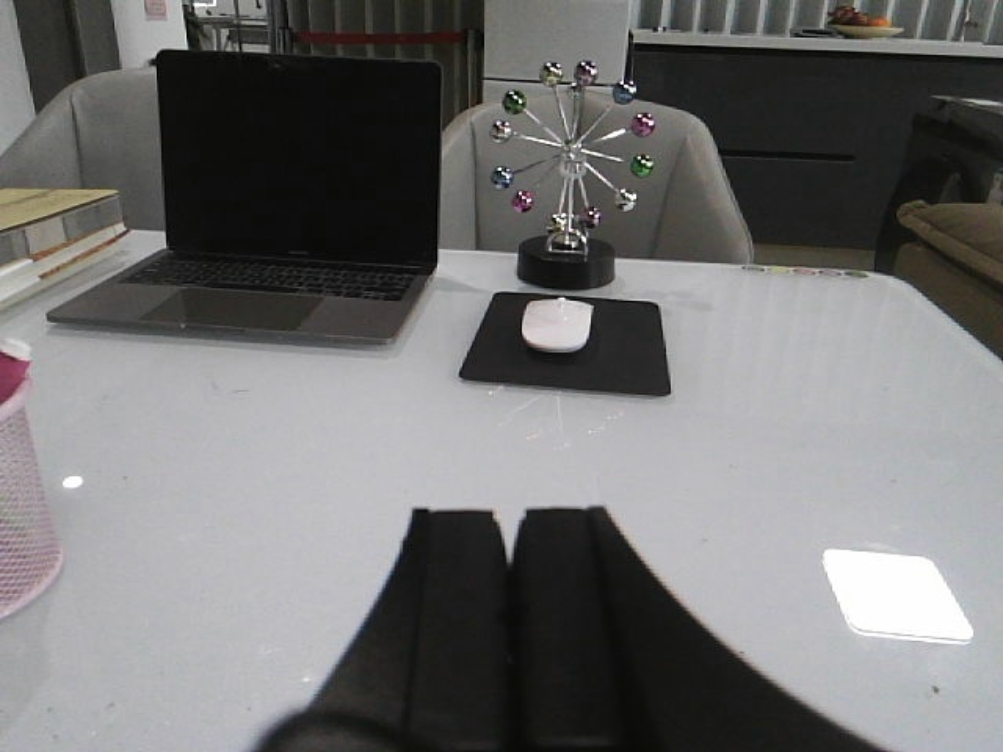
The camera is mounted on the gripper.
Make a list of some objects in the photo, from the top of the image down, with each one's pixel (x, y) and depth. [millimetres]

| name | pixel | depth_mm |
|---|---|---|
| gray chair | [102, 130] | 1169 |
| gray laptop | [301, 193] | 812 |
| gray chair | [687, 209] | 955 |
| book | [33, 221] | 712 |
| brown cushion | [970, 235] | 1362 |
| book | [86, 242] | 787 |
| colorful ball kinetic sculpture | [566, 257] | 787 |
| white computer mouse | [555, 325] | 638 |
| black mouse pad | [624, 351] | 645 |
| white sticky note | [878, 594] | 384 |

